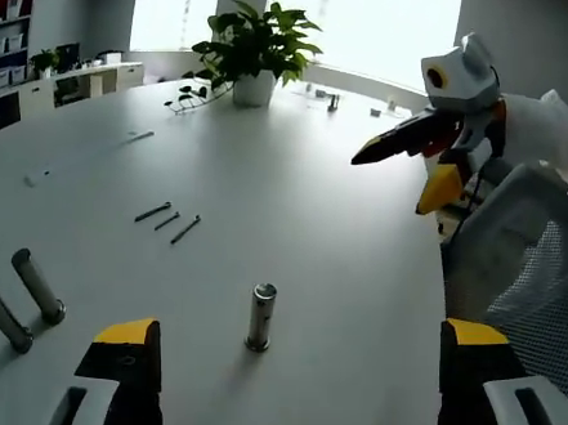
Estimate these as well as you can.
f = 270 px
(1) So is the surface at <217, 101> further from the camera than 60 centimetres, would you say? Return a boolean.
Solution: true
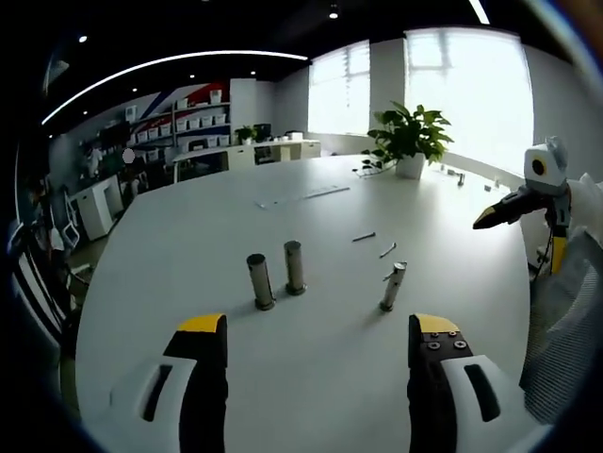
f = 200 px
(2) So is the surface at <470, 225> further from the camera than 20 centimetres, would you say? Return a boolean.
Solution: true
